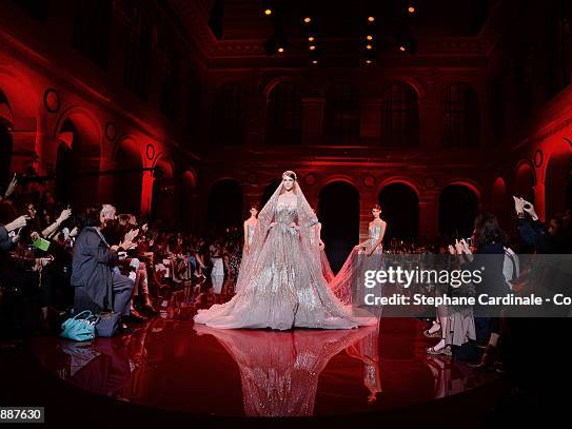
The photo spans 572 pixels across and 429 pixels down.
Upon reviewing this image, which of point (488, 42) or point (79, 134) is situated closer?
point (79, 134)

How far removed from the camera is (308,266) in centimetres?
552

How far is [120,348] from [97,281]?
1.00 metres

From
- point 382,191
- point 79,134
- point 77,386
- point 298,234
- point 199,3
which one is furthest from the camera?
point 382,191

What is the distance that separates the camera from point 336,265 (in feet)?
61.6

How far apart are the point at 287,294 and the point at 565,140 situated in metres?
9.10

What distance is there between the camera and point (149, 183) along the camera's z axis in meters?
13.7

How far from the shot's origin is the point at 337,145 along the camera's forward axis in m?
17.8

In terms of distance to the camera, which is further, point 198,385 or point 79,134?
point 79,134

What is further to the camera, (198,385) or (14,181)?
(14,181)

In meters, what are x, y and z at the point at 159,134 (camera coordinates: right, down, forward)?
(-4.41, -2.80, 14.35)

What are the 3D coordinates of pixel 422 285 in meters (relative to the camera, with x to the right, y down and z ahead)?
(3.64, 1.87, 10.77)

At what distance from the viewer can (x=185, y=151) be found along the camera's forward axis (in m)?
16.7

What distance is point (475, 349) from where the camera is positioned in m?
4.13

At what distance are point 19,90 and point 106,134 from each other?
112 inches

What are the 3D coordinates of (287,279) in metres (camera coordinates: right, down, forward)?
(0.02, 0.86, 5.37)

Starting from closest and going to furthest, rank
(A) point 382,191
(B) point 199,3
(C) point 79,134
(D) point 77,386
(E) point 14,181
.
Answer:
(D) point 77,386 < (E) point 14,181 < (C) point 79,134 < (B) point 199,3 < (A) point 382,191

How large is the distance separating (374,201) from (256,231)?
12.8m

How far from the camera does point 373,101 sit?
17.9 m

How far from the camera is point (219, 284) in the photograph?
1241 cm

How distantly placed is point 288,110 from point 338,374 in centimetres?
1663

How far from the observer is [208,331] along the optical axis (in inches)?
202

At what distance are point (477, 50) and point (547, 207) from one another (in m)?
8.74
